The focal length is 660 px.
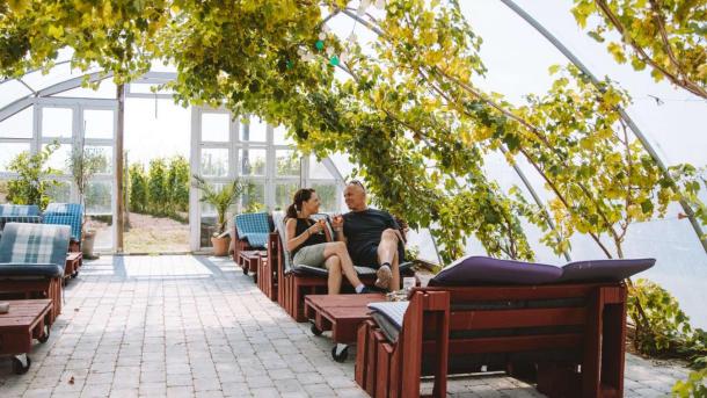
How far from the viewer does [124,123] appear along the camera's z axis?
1258cm

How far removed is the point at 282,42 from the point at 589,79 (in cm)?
253

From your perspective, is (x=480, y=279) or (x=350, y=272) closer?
(x=480, y=279)

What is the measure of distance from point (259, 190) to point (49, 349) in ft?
27.2

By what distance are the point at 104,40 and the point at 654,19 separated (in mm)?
3884

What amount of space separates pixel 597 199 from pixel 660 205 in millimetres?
446

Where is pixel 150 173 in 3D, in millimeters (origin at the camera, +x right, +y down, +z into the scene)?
(-5276, -661, 17109)

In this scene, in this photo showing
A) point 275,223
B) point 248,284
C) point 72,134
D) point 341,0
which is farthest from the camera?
point 72,134

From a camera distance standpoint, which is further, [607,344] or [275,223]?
[275,223]

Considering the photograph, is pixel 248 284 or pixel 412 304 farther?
pixel 248 284

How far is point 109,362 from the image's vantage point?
181 inches

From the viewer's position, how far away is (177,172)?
55.6ft

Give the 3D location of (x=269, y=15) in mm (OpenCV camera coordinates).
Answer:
(-576, -1256, 4523)

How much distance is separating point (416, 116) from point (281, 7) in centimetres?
206

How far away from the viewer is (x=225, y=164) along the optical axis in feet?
42.3

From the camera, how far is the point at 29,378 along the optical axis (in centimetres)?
415

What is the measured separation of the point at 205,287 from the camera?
8367 mm

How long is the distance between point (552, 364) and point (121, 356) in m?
3.00

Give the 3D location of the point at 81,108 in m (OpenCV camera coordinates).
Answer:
(-5.15, -1.71, 12.50)

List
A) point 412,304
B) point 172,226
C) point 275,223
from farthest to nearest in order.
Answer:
1. point 172,226
2. point 275,223
3. point 412,304

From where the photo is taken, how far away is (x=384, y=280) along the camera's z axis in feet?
18.7

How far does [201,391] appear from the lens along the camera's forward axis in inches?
156

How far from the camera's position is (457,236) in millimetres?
6480
